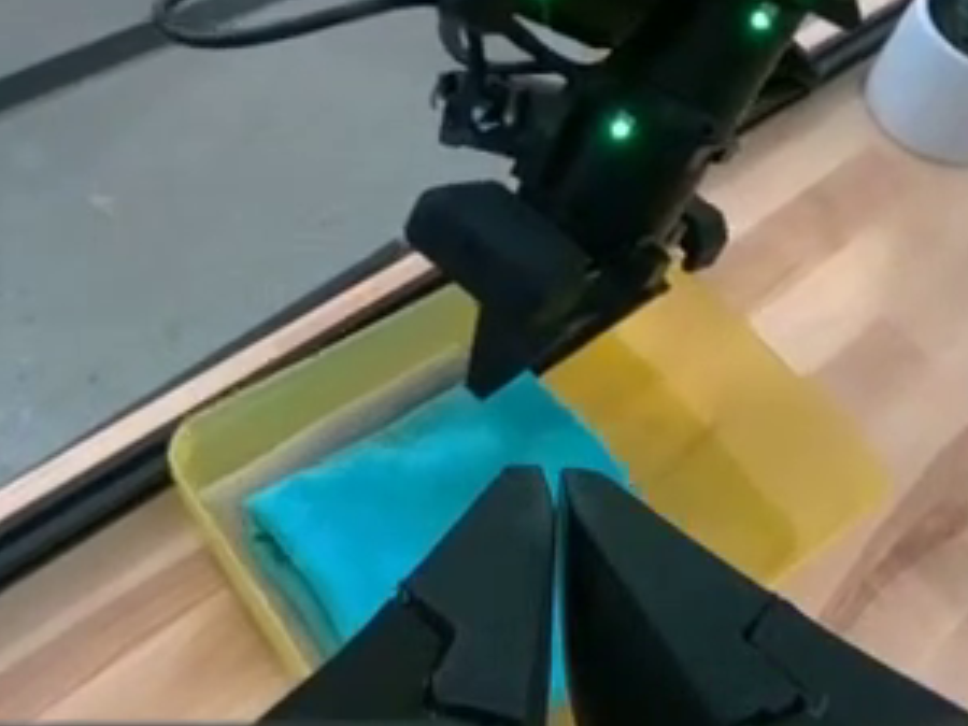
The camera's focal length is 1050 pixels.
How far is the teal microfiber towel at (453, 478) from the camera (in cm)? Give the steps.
True span: about 15.0 cm
Edges: (273, 582), (570, 412)
Apparent span = sqrt((570 - 273)^2 + (582 - 412)^2) = 342 px
Depth = focal length * true span / apparent span = 1050 * 15.0 / 342 = 46.1 cm
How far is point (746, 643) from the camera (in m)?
0.067
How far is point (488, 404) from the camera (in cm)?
47.7
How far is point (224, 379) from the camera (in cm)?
48.7
